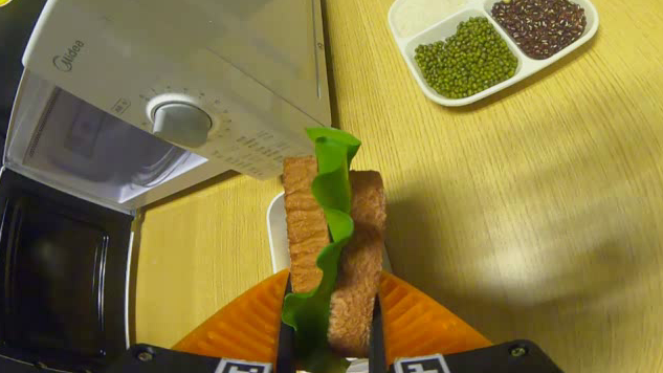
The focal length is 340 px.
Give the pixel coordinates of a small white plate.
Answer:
(275,232)

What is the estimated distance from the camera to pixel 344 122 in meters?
0.279

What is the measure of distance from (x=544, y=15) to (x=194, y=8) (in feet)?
0.805

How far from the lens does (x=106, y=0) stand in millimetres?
113

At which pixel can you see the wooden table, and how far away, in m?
(596, 184), 0.152 m

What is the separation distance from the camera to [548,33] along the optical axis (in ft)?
0.579

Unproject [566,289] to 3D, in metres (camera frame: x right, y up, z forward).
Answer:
(0.133, -0.075, 0.150)

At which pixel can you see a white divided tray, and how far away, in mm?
(428,22), 240 mm

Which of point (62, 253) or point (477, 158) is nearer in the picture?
point (477, 158)

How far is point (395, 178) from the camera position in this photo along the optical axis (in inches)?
9.35

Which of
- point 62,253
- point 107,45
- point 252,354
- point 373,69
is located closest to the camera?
point 252,354

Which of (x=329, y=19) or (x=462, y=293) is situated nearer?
(x=462, y=293)

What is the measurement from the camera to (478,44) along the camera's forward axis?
8.16 inches

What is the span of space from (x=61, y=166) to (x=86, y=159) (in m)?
0.046

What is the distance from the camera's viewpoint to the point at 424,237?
21.3 centimetres

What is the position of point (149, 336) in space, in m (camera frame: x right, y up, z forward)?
(-0.256, -0.264, 0.388)

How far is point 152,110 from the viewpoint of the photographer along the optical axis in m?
0.183

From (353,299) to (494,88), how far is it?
0.170 metres

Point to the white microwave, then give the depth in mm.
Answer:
(177, 48), 151 mm

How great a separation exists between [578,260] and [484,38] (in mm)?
184

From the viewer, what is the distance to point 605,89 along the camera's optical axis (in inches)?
6.06
